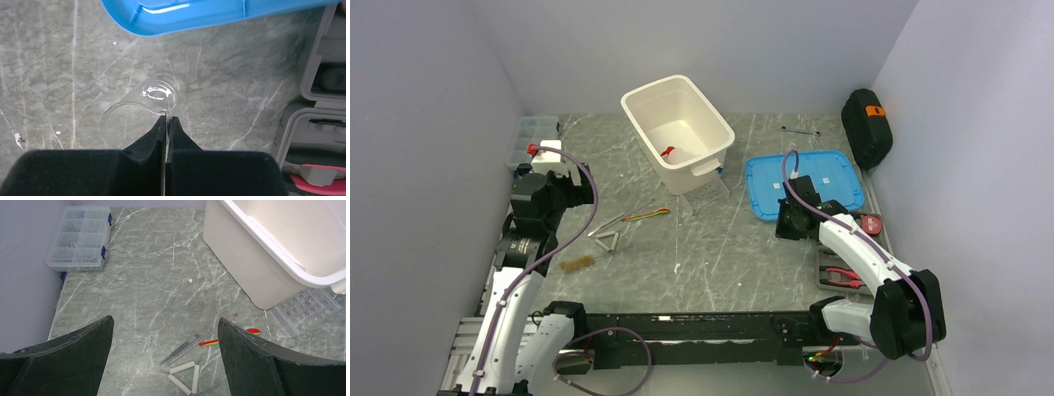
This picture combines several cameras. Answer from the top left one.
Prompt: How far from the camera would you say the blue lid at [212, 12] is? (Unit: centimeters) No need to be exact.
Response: 15 cm

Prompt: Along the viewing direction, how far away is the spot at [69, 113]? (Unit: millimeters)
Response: 247 mm

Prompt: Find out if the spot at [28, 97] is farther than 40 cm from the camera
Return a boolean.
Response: false

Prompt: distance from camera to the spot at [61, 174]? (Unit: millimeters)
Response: 30 mm

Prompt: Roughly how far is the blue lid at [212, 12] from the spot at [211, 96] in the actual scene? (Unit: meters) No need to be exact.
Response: 0.09 m

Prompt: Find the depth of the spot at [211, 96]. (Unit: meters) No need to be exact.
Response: 0.20 m

